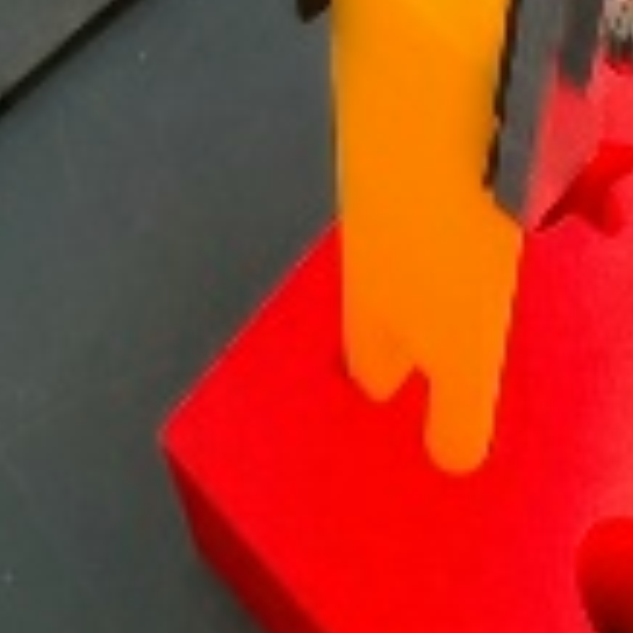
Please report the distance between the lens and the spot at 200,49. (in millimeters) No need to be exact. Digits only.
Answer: 355
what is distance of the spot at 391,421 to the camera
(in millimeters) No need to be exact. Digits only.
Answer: 220
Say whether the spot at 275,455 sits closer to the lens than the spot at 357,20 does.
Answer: nope
